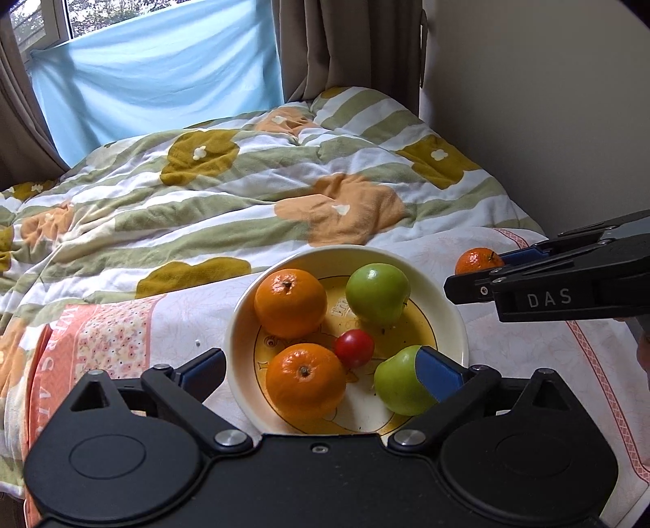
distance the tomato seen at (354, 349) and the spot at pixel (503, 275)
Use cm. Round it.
Looks like 14 centimetres.
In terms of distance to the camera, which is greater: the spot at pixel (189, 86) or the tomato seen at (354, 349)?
The spot at pixel (189, 86), I'd say.
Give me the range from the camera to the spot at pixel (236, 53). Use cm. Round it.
Close to 101 centimetres.
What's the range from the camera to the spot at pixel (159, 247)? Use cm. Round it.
It's 63 centimetres away.
